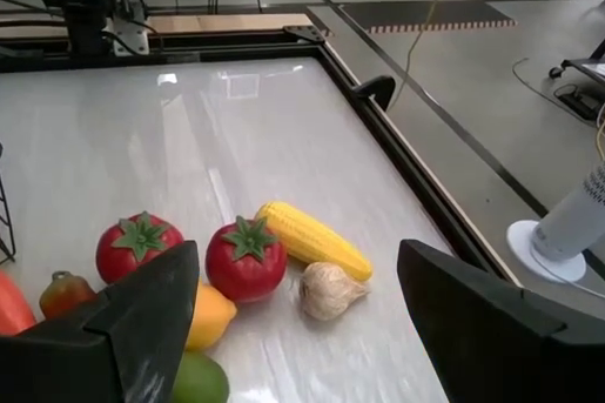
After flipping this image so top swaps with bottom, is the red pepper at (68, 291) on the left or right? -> Left.
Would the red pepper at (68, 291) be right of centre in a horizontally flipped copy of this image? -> Yes.
